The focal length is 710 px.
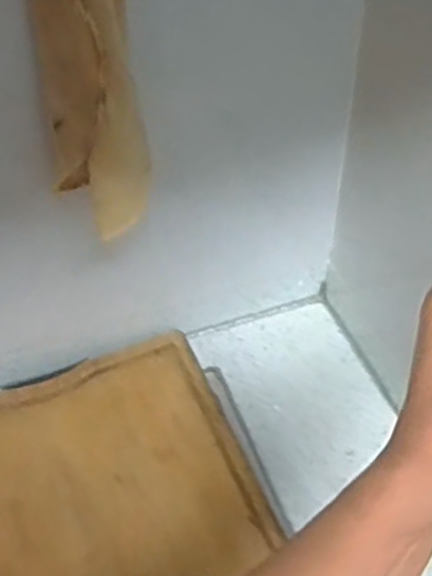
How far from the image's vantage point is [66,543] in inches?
26.21

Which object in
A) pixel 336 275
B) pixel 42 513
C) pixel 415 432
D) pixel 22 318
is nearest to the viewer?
pixel 415 432

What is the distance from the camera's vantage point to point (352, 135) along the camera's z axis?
70.7 cm

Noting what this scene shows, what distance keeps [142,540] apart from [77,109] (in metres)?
0.391

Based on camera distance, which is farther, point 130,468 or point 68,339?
point 68,339

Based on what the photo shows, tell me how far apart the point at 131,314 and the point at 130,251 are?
0.256 ft

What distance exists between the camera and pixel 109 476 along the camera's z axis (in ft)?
2.331

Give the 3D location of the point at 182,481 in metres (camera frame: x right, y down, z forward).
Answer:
(-0.033, 0.177, 0.709)

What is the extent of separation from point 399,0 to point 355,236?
0.305 metres

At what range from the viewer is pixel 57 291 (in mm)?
766

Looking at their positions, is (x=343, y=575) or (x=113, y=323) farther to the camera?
(x=113, y=323)

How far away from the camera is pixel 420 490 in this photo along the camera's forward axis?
0.334m

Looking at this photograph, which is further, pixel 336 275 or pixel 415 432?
pixel 336 275

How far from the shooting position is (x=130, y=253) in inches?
30.12

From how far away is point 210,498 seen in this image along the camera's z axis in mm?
699

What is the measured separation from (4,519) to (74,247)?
261 mm

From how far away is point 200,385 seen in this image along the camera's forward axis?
0.777 metres

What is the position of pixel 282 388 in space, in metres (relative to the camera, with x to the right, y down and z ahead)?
(0.071, 0.105, 0.809)

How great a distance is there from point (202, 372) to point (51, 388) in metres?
0.161

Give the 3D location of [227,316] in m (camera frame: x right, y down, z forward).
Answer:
(0.013, 0.030, 0.854)

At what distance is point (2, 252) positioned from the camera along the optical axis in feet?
2.390

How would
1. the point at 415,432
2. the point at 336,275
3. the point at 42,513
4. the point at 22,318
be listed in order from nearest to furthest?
the point at 415,432
the point at 42,513
the point at 22,318
the point at 336,275

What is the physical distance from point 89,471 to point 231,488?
0.445 ft
